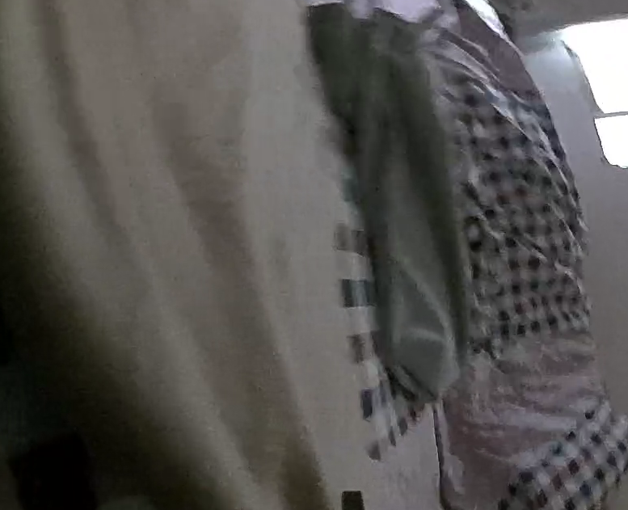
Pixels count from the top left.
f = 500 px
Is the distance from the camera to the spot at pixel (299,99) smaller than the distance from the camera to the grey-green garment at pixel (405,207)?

Yep

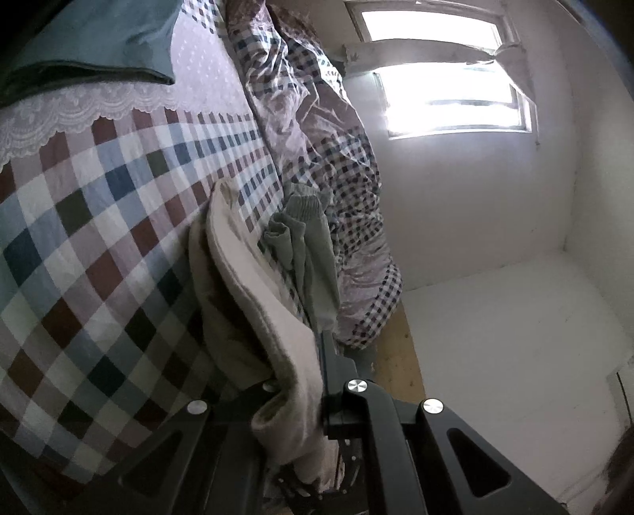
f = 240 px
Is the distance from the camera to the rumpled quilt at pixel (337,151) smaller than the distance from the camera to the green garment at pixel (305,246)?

Nope

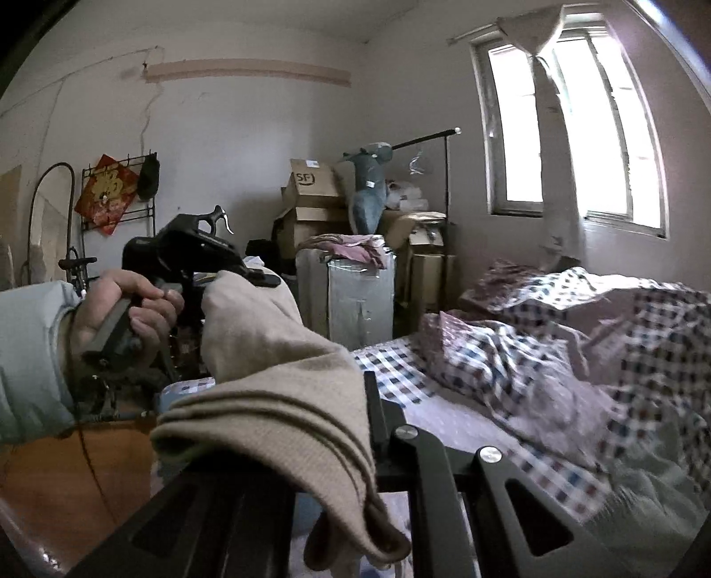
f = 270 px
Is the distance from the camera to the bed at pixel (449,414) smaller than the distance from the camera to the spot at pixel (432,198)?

Yep

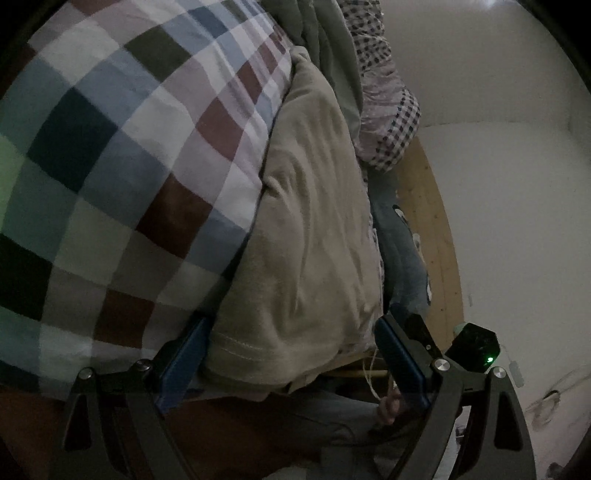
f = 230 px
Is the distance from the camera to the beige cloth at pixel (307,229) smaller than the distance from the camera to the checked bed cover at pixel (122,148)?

Nope

